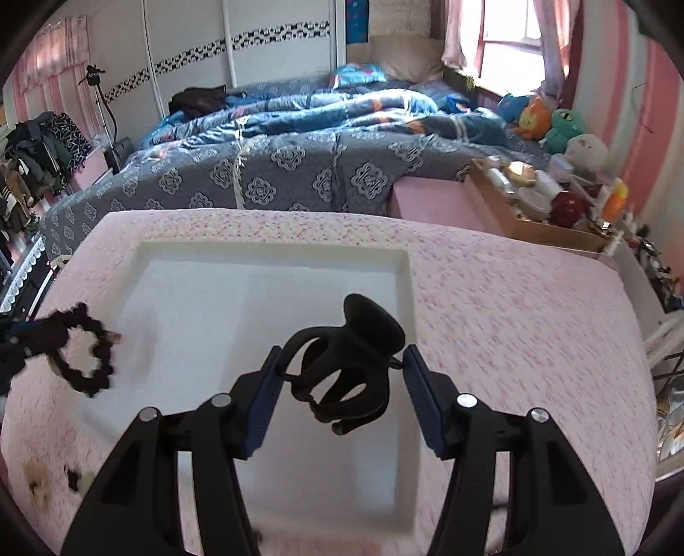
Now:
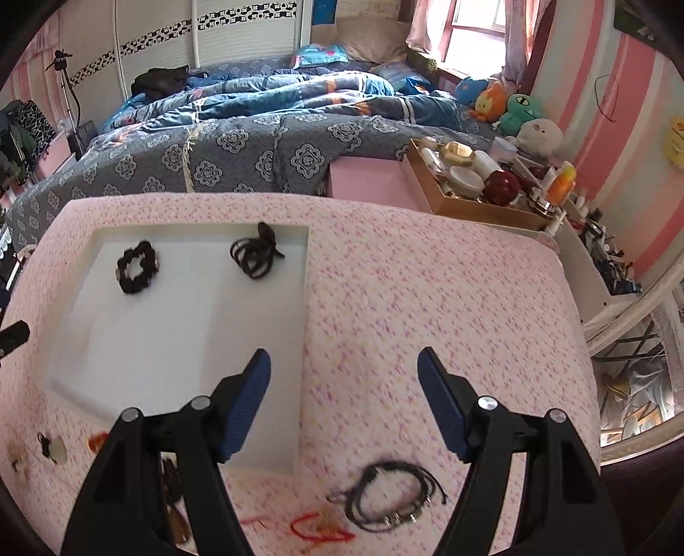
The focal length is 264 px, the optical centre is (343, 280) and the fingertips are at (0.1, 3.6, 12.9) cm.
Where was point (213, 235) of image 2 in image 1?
[285, 256]
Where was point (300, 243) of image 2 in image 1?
[391, 269]
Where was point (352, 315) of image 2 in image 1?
[456, 350]
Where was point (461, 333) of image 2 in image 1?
[554, 363]
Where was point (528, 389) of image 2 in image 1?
[607, 415]
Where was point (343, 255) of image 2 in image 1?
[438, 283]
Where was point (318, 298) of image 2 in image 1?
[419, 332]
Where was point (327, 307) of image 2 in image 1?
[429, 341]
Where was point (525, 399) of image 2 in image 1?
[605, 424]
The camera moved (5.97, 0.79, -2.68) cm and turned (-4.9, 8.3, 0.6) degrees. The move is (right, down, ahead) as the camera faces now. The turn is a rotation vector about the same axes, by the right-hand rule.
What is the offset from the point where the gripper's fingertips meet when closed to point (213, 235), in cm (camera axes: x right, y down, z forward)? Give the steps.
Match in image 1: (285, 256)
Lens distortion: too large to triangulate
Depth ~ 27.7 cm
Right of the camera ~ -15.0 cm
Down from the camera ~ -5.3 cm
Offset = (right, down, depth) - fingertips = (-15.0, -5.3, 27.7) - (0.1, 3.6, 12.9) = (-15.1, -8.9, 14.8) cm
Would closing now pinch that exact spot? no
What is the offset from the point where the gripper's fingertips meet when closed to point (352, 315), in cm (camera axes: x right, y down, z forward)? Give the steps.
Match in image 1: (456, 350)
Lens distortion: too large to triangulate
Depth ~ 25.7 cm
Right of the camera = (x - centre x) * depth / focal length = (352 - 343) * 25.7 / 264 = 0.9 cm
Down from the camera = (y - centre y) * depth / focal length = (315 - 280) * 25.7 / 264 = 3.4 cm
Offset = (right, down, depth) - fingertips = (0.9, 3.4, 25.7) - (0.1, 3.6, 12.9) = (0.8, -0.2, 12.8) cm
Would closing now pinch that exact spot? no
